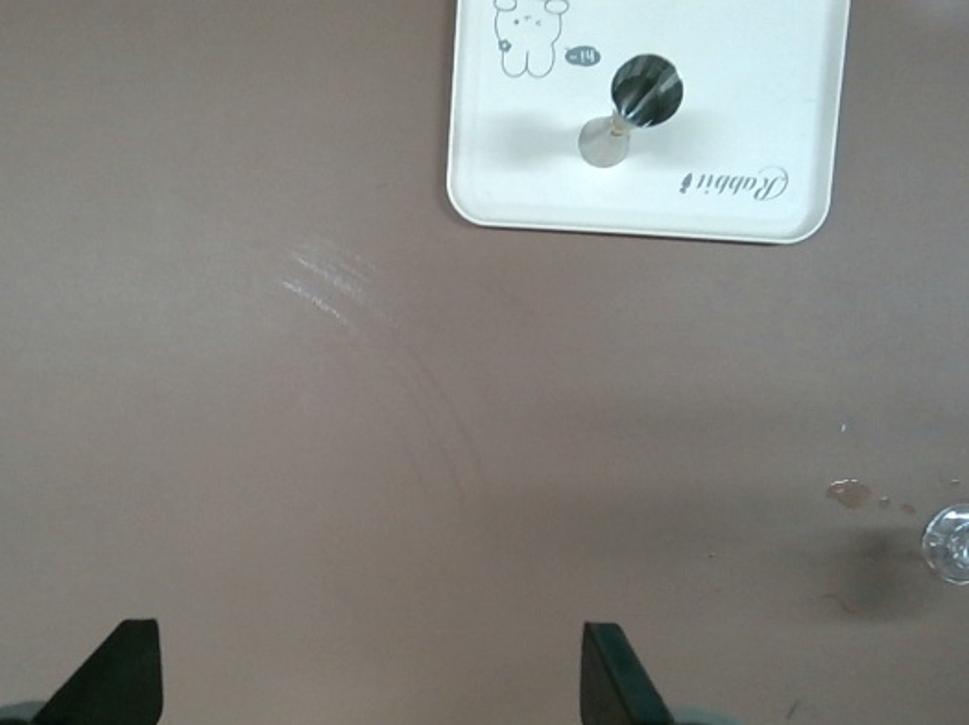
How far should you strafe to line up with the metal jigger near x=645, y=87?
Right: 6 in.
What's the depth to the metal jigger near x=645, y=87?
18 in.
Looking through the gripper camera, what's the vertical distance between the gripper's aim line and the metal jigger near x=645, y=87?
Up: 9 in.
